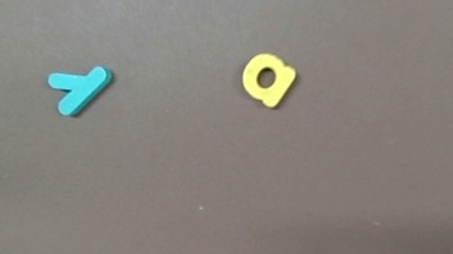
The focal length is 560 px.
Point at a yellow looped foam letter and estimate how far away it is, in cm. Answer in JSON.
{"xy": [271, 94], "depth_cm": 30.6}
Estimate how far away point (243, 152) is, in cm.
31.9
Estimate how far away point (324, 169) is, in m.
0.320
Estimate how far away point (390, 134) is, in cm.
31.5
